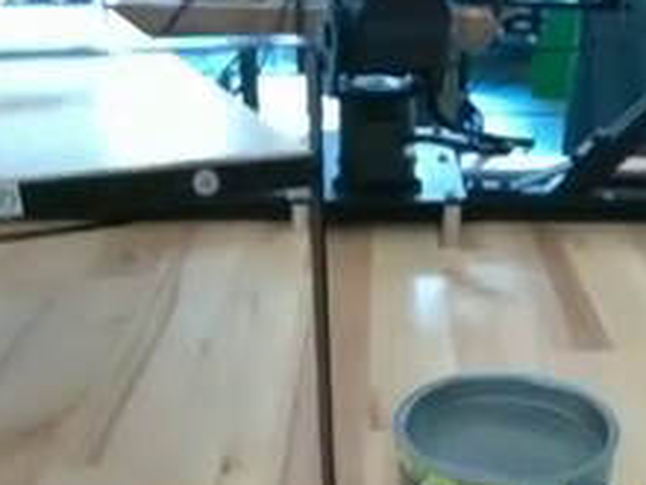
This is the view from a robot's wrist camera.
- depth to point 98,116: 34.3 cm.
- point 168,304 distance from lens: 56.3 cm.
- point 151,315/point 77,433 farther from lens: Point 151,315.
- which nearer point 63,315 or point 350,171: Point 63,315.
